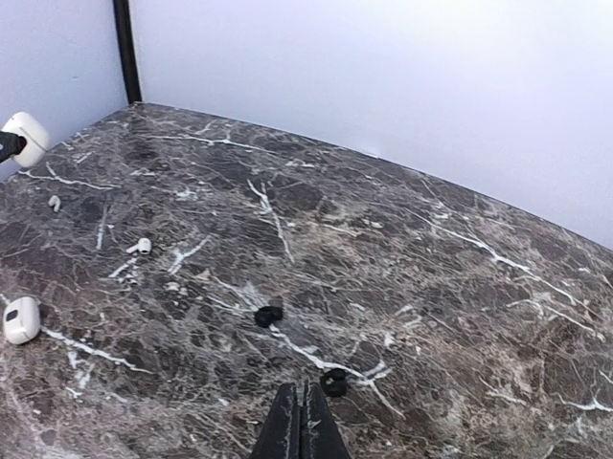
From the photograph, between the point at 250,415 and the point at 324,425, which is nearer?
the point at 324,425

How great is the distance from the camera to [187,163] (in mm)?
500

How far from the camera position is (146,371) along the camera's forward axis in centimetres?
25.2

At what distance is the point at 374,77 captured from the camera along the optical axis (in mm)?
489

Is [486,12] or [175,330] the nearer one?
[175,330]

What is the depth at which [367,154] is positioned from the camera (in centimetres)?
58.0

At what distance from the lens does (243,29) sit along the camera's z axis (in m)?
0.532

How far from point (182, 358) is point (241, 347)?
55mm

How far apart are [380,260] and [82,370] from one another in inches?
13.17

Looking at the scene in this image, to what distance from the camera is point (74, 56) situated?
55.4 cm

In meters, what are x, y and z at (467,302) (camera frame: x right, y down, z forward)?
(0.189, 0.080, 0.326)

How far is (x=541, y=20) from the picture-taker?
308 millimetres

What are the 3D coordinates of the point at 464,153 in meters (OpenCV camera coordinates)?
(0.279, -0.129, 0.493)

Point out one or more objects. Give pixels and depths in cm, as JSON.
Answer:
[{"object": "white bud", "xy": [143, 246], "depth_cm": 34.9}]

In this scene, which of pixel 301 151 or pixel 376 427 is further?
pixel 301 151

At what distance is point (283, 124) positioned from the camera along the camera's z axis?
62.4 cm

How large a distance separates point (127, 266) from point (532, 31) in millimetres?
620

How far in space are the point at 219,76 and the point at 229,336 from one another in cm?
54.4
